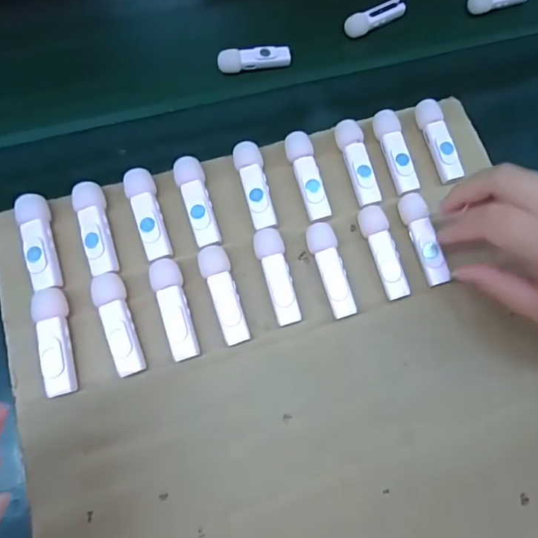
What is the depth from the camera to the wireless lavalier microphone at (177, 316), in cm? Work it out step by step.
Opposite edges: (160, 259), (186, 360)
True span across the view ≈ 6.6 cm
Span in pixels = √((186 − 160)² + (360 − 259)²) = 104 px
Focal length ≈ 470 px
Depth = focal length × true span ÷ span in pixels = 470 × 6.6 ÷ 104 = 29.8 cm
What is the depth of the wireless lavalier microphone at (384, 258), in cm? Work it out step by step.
Opposite edges: (366, 206), (398, 299)
True span across the view ≈ 6.7 cm
Span in pixels = √((398 − 366)² + (299 − 206)²) = 98 px
Depth = focal length × true span ÷ span in pixels = 470 × 6.7 ÷ 98 = 32.1 cm
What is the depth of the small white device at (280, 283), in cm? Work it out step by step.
Opposite edges: (263, 228), (291, 324)
True span across the view ≈ 6.6 cm
Span in pixels = √((291 − 263)² + (324 − 228)²) = 100 px
Depth = focal length × true span ÷ span in pixels = 470 × 6.6 ÷ 100 = 31.0 cm
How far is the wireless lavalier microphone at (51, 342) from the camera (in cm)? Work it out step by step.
Opposite edges: (46, 288), (64, 395)
True span across the view ≈ 6.5 cm
Span in pixels = √((64 − 46)² + (395 − 288)²) = 109 px
Depth = focal length × true span ÷ span in pixels = 470 × 6.5 ÷ 109 = 28.0 cm
